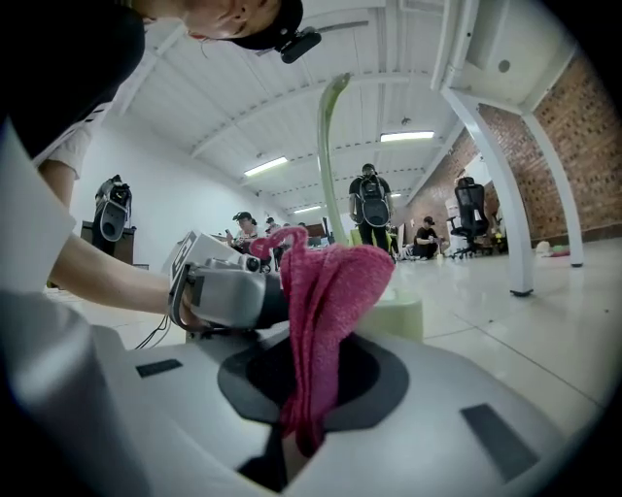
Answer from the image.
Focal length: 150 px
Pick the farther one: the spot at 430,199 or the spot at 353,138. Answer in a sentence.
=> Of the spot at 430,199 and the spot at 353,138, the one farther from the camera is the spot at 430,199.
Along the viewing direction, how far away is the spot at 208,156? No need to be exact. Answer in a sentence.
=> The range from the camera to the spot at 208,156 is 9 feet.
Point to the cloth.
=> 326,321
